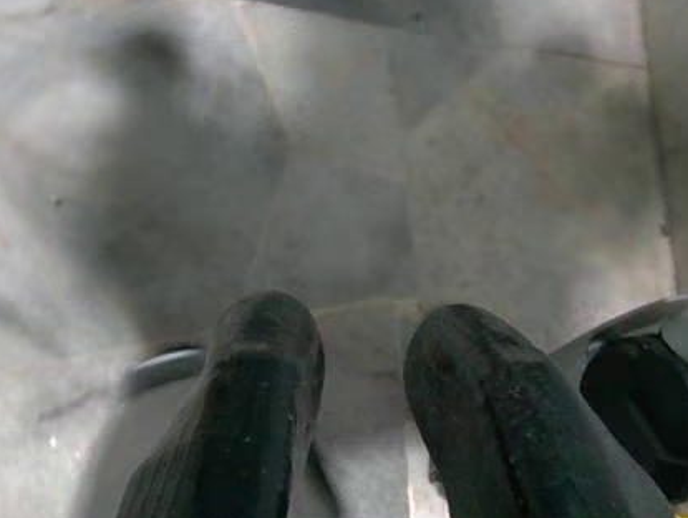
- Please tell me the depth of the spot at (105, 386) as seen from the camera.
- Somewhere near 59.3 centimetres.
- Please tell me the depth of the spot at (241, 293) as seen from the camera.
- Somewhere near 62.1 centimetres.
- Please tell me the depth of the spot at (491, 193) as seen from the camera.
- Somewhere near 68.8 centimetres.
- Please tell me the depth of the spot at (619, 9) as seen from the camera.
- Somewhere near 73.5 centimetres.
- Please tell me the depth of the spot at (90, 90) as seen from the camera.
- Somewhere near 60.6 centimetres.
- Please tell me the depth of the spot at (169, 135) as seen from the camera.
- Somewhere near 61.8 centimetres.
